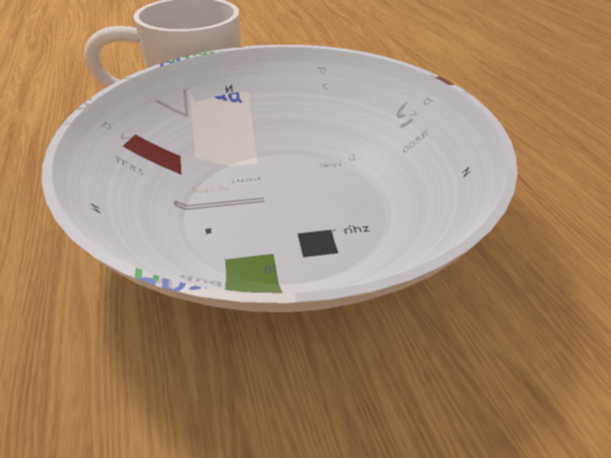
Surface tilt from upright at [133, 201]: 49 deg
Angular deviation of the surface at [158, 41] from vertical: 1 deg
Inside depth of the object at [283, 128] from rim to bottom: 52 millimetres
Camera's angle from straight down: 48 deg
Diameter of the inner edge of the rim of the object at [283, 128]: 215 millimetres
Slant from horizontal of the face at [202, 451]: 0 deg
